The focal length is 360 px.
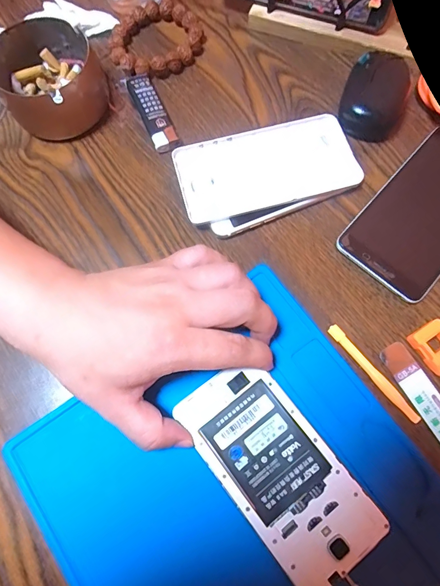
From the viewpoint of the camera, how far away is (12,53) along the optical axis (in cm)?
31.3

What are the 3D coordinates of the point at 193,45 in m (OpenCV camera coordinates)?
(-0.025, -0.232, 0.339)

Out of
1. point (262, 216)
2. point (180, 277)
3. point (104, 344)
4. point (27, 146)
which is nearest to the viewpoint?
point (104, 344)

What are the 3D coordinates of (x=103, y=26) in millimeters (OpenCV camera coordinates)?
(-114, -261, 355)

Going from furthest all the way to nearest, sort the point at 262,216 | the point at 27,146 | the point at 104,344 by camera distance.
the point at 27,146 > the point at 262,216 > the point at 104,344

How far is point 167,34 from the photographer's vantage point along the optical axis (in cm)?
36.7

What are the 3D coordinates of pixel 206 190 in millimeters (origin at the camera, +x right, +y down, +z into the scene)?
(-11, -84, 299)

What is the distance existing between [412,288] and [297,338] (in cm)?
9.6

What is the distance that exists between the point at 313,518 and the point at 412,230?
22.1cm

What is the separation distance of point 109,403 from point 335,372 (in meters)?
0.156

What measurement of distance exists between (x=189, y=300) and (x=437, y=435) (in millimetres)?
193

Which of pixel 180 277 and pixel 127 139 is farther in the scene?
pixel 127 139

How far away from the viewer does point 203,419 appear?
0.811 feet

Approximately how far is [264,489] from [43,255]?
0.216 meters

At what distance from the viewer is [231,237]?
0.962 feet

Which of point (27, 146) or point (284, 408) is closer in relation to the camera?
point (284, 408)

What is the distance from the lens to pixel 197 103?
1.110 feet

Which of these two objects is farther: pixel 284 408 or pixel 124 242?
pixel 124 242

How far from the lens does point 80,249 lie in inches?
11.66

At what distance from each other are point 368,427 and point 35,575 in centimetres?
23.8

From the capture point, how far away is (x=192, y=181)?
0.978ft

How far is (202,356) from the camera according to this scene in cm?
21.7

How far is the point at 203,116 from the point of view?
0.331m
